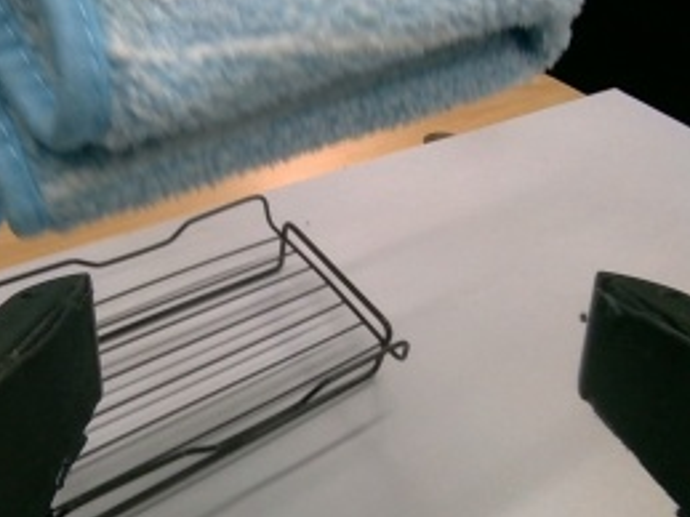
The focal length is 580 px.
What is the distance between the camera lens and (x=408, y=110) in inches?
6.29

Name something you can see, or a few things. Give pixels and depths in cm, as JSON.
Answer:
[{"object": "folded blue towel", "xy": [246, 54], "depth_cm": 12.9}]

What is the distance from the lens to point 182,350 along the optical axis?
349 mm

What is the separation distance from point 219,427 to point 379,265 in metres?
0.18

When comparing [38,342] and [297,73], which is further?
[297,73]

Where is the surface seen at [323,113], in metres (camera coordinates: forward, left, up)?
(0.148, 0.006, 0.037)

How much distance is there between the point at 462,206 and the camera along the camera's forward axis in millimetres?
506

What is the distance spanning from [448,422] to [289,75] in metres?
0.26

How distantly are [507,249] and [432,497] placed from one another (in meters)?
0.23

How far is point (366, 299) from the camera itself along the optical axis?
14.74 inches

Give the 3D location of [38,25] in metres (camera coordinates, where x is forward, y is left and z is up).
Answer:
(0.111, 0.062, 0.047)

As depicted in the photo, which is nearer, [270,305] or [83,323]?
[83,323]

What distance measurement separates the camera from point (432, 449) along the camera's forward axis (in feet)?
1.08

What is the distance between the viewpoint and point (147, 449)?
0.30m

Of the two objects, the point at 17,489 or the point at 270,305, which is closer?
the point at 17,489

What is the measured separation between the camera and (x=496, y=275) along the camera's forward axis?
0.45 m

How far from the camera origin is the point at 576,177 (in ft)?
1.86

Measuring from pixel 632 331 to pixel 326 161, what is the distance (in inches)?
19.45
